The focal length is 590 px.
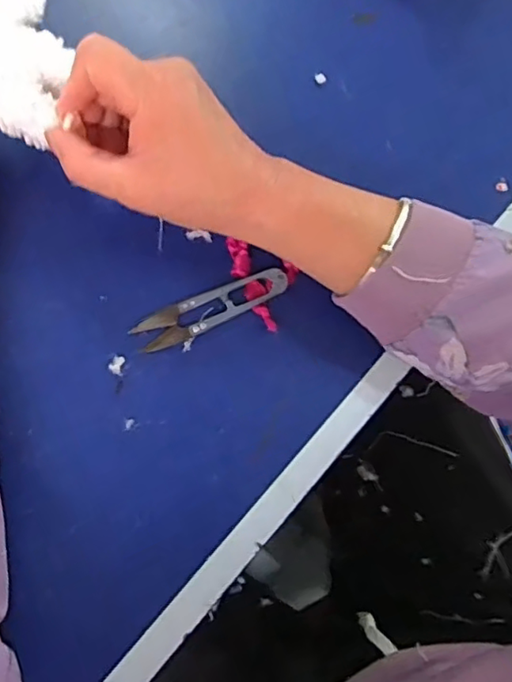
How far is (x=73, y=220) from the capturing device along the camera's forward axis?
37.2 cm

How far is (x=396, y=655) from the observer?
0.457 meters

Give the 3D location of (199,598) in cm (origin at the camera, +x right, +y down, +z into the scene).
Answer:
(-3.5, 14.9, 35.3)

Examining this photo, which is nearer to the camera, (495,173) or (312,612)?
(495,173)

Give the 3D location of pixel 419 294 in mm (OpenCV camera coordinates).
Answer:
(87, -27, 335)

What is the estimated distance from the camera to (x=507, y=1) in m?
0.453

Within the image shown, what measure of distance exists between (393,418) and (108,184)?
0.294 meters

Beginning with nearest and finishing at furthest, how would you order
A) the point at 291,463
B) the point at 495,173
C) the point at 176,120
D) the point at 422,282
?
1. the point at 176,120
2. the point at 422,282
3. the point at 291,463
4. the point at 495,173

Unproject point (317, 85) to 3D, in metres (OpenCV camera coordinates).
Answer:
(0.042, -0.181, 0.413)

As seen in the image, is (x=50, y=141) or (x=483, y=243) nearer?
(x=50, y=141)

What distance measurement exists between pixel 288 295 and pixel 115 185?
0.136 metres

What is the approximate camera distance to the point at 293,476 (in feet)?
1.224

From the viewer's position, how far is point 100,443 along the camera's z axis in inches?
13.98

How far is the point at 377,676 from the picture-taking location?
43.7 centimetres

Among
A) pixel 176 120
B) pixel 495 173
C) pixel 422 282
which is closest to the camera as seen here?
pixel 176 120

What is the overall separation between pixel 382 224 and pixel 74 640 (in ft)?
0.959

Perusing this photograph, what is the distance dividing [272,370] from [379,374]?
6.8 cm

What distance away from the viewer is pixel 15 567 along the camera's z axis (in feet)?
1.092

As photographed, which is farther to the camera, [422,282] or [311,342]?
[311,342]

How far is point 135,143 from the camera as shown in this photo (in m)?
0.289

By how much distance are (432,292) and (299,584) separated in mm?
639

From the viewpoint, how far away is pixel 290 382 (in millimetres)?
382
